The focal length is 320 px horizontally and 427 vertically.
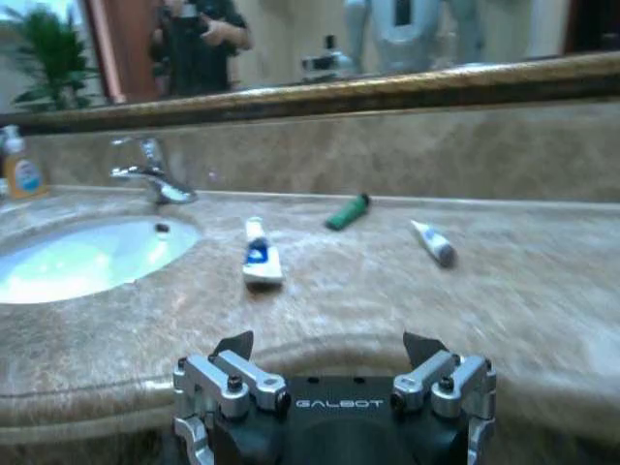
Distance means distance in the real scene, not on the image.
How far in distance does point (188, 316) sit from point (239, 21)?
1.687 metres

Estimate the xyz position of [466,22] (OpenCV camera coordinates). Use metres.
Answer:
(0.604, -0.635, 1.228)

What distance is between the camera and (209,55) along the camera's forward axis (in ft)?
5.559

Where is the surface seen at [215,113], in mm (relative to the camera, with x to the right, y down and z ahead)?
(-234, -225, 758)

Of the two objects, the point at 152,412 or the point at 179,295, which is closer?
the point at 152,412

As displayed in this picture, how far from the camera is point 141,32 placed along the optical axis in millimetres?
2306

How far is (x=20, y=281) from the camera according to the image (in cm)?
57.8

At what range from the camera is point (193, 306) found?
381 millimetres

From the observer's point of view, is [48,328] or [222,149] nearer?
[48,328]

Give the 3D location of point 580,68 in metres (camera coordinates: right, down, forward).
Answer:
(0.406, -0.193, 0.473)

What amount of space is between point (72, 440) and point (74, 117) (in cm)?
95.8

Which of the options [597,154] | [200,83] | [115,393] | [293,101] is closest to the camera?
[115,393]

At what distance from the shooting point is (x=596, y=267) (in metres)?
0.366

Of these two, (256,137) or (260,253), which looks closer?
(260,253)

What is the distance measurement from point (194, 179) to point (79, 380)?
1.913 ft

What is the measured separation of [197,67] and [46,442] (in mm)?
1659

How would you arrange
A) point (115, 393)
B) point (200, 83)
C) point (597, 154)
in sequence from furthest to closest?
point (200, 83)
point (597, 154)
point (115, 393)

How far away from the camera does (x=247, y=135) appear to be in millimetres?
737

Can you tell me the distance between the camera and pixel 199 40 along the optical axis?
1653mm

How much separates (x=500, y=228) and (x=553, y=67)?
209mm

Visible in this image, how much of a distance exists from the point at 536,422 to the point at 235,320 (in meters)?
0.290

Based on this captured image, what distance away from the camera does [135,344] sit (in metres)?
0.330

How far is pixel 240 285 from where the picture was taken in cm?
41.3
